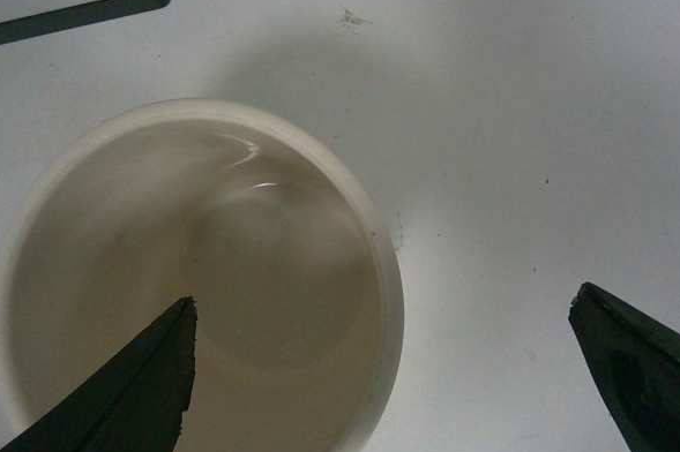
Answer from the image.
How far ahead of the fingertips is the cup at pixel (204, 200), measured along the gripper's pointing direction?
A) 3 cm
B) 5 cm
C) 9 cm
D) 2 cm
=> C) 9 cm
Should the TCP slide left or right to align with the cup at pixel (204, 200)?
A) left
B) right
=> A) left
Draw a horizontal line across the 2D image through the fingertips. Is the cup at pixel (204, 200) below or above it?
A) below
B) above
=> B) above
